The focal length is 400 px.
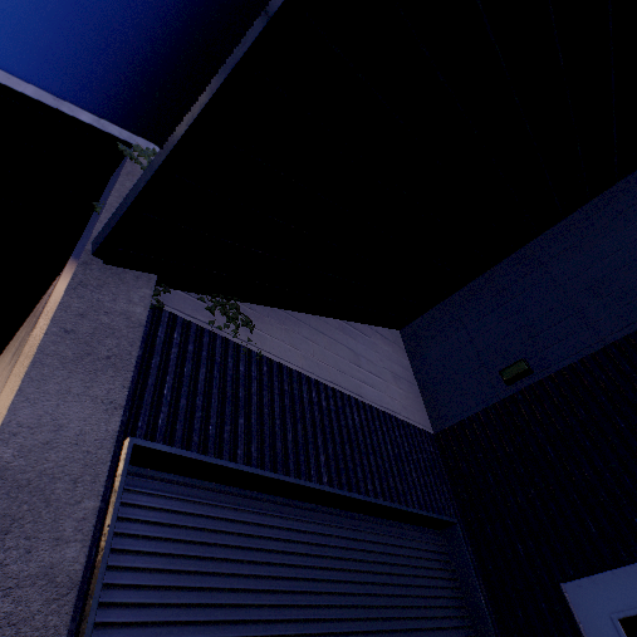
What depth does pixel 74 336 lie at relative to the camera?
323 centimetres

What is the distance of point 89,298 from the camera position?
351 centimetres

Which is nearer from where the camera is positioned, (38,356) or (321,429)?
(38,356)

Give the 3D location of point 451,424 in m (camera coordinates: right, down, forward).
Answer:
(2.38, 1.87, 7.16)

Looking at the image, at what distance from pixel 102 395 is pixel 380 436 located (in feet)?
13.1

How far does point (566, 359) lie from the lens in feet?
20.3

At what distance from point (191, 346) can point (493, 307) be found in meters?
5.68

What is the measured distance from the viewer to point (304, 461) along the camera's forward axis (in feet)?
15.0

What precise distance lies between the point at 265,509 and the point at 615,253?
647 centimetres

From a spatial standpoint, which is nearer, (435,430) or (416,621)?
(416,621)

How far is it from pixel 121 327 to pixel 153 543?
1.75 m

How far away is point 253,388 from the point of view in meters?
4.62

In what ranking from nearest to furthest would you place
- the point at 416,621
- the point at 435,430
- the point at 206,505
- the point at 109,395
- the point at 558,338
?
the point at 109,395 → the point at 206,505 → the point at 416,621 → the point at 558,338 → the point at 435,430

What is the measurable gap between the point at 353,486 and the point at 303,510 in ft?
2.46

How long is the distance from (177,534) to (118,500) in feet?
2.23

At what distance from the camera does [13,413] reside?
2645 mm

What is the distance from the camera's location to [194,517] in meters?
3.52

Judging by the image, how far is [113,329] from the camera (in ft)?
11.5

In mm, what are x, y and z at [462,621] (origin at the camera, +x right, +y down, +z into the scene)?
(1875, 3903, 5291)

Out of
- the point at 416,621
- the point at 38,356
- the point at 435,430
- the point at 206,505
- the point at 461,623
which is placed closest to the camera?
the point at 38,356

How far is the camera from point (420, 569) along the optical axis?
525 centimetres

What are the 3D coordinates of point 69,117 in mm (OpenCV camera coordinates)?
(-2965, -2407, 4817)

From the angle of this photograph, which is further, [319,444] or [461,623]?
[461,623]
